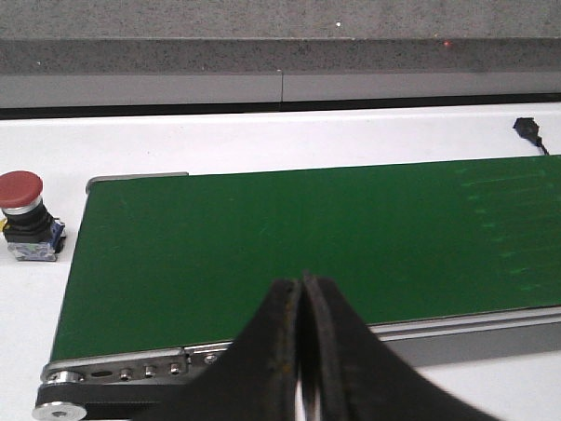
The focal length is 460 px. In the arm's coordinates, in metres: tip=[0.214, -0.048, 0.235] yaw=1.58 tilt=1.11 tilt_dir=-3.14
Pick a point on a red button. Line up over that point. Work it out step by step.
Red button: at (21, 186)
Spot straight below the gripper: below the picture
Gap right in the picture ≈ -0.202 m
Gap up in the picture ≈ 0.194 m
Picture right, in the arm's axes = (cos(yaw), sin(yaw)) = (cos(1.58), sin(1.58)) = (-0.009, 1.000)
Picture up, in the arm's axes = (-sin(yaw), cos(yaw)) = (-1.000, -0.009)
Move = gap right × picture right + gap up × picture up = -0.202 × (-0.009, 1.000) + 0.194 × (-1.000, -0.009) = (-0.192, -0.204) m
Goal = tip + move = (0.214, -0.048) + (-0.192, -0.204) = (0.022, -0.252) m
Length of the move = √((-0.192)² + (-0.204)²) = 0.280 m
Lined up before moving (within 0.02 m)? 0.280 ≥ 0.02, so no
